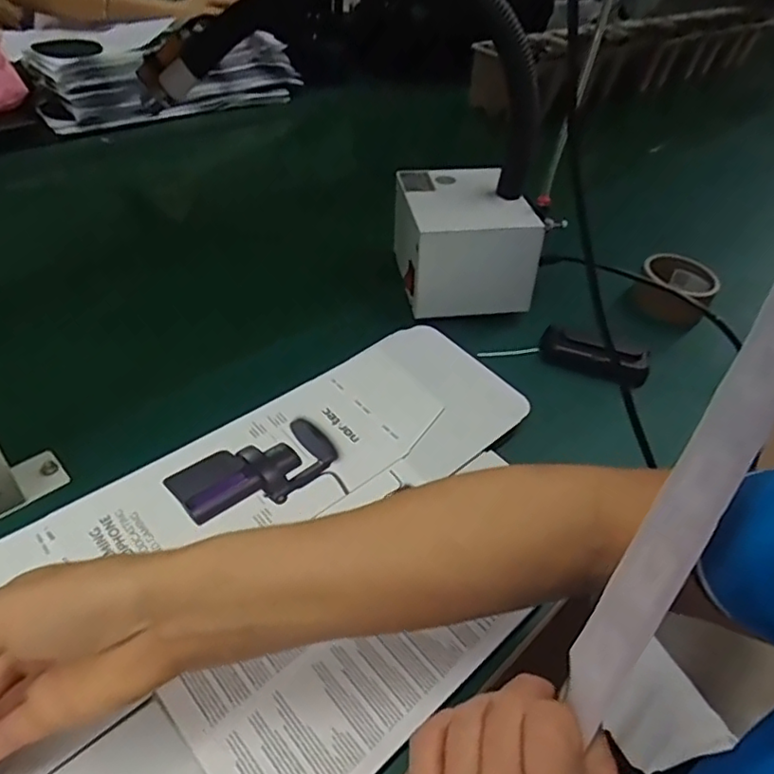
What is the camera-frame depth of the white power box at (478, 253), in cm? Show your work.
Edge pixels: (393, 239), (544, 239)
Real size across the line of sight ≈ 17.1 cm
Apparent size = 544 - 393 = 151 px
Focal length ≈ 600 px
Depth = focal length × real size / apparent size = 600 × 17.1 / 151 = 67.9 cm
